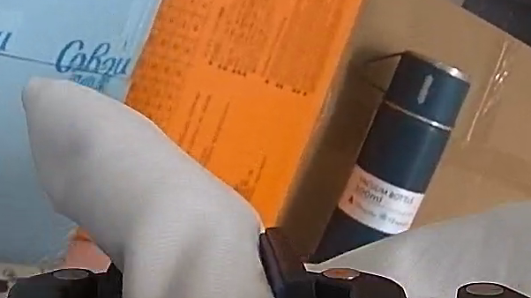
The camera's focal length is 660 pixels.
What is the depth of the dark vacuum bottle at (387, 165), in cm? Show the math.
Actual size ≈ 6.2 cm
Edges: (359, 153), (428, 183)
Apparent size = √((428 − 359)² + (183 − 153)²) = 75 px
Depth = focal length × actual size ÷ apparent size = 660 × 6.2 ÷ 75 = 54.6 cm
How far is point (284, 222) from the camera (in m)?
0.564
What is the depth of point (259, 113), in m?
0.513
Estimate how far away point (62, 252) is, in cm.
41.1
